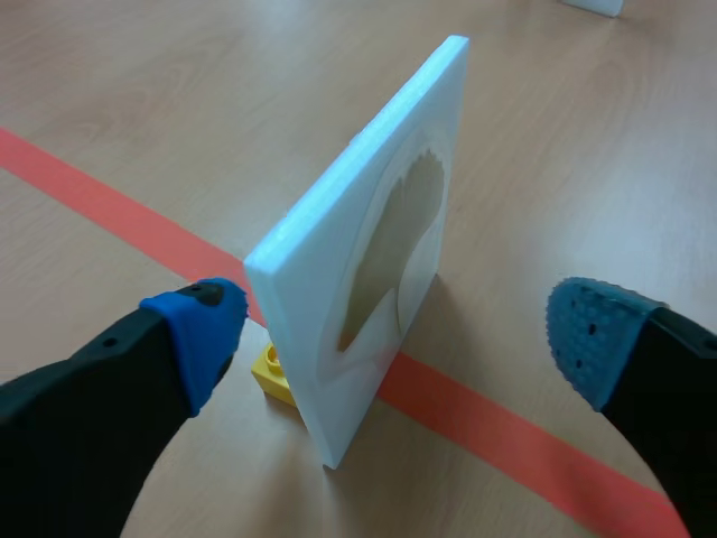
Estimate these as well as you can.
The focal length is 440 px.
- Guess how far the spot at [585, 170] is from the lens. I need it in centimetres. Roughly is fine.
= 20
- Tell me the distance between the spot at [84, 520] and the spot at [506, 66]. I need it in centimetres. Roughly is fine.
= 26
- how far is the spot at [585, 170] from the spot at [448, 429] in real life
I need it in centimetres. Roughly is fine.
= 13
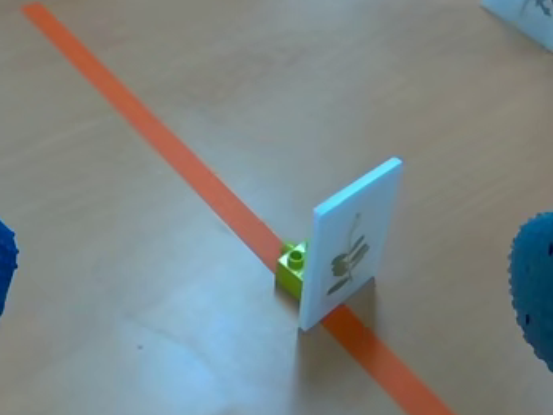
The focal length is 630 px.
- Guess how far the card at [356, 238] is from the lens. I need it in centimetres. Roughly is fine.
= 33
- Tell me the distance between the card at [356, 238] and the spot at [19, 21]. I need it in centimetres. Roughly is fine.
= 35
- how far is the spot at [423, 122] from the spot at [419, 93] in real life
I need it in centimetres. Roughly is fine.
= 3
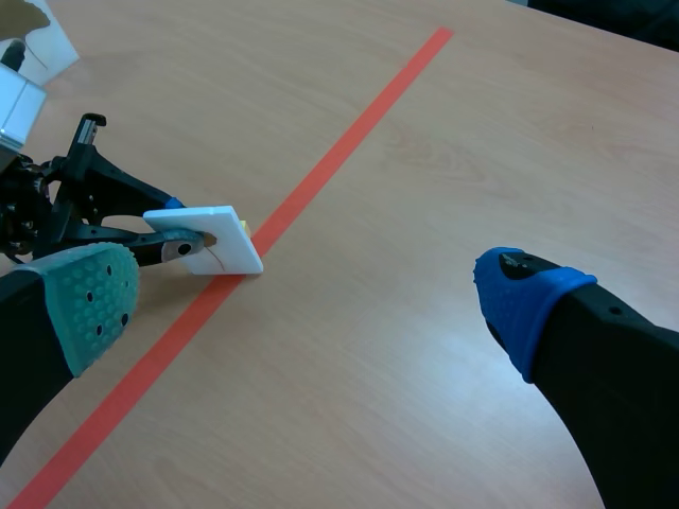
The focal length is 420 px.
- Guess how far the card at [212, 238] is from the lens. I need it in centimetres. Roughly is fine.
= 29
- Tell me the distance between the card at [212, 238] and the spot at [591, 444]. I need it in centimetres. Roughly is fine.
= 26
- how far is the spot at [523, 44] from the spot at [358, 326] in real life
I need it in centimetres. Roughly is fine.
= 39
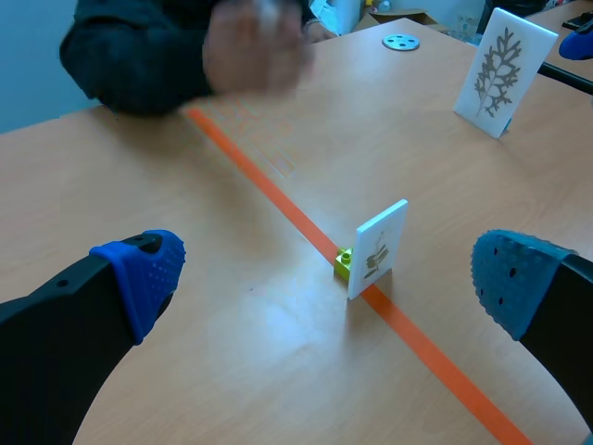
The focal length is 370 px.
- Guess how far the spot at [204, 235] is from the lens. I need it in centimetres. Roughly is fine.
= 39
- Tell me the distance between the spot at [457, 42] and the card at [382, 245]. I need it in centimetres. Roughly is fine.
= 56
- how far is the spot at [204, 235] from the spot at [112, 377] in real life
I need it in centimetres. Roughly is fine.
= 16
